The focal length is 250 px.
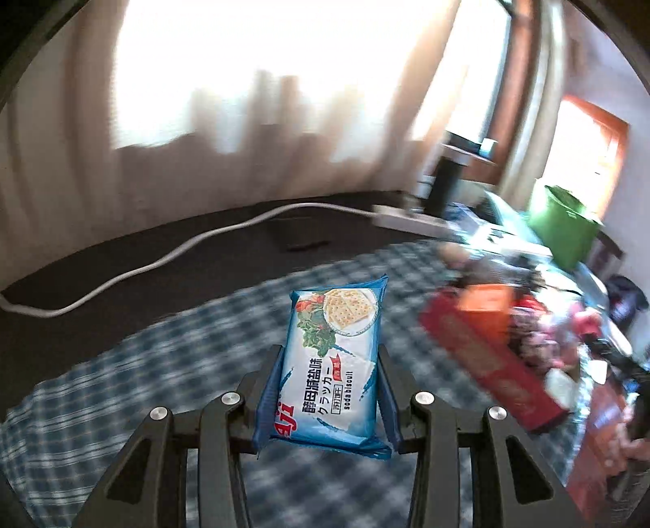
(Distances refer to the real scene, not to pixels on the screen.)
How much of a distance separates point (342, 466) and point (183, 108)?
0.483 meters

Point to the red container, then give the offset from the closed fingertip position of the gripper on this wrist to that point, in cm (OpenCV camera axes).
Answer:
(488, 362), offset (17.7, 5.0, 9.5)

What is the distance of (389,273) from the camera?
36.1 cm

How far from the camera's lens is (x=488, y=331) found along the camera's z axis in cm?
23.1

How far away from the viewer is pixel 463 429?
6.4 centimetres

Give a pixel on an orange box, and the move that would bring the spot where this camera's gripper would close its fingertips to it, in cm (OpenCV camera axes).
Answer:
(488,303), offset (17.7, -1.5, 10.4)

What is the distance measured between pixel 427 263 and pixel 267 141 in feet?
1.163

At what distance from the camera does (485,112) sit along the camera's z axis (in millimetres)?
824

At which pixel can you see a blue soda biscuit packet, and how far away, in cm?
[335,362], 10.3 cm

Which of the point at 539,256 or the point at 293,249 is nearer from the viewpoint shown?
the point at 293,249

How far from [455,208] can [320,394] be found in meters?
0.676

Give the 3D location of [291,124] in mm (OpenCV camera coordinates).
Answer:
(-65, -288, 378)

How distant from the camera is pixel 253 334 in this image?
24.8 centimetres

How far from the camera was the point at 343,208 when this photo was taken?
474 mm

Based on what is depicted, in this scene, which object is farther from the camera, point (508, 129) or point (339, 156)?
point (508, 129)

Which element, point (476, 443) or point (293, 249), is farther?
point (293, 249)

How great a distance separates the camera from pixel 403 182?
641 mm

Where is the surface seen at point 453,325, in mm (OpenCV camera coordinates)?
(142, 46, 255)

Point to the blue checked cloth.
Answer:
[122,390]

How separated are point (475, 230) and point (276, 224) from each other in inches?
19.30

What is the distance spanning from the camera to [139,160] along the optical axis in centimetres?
27.2
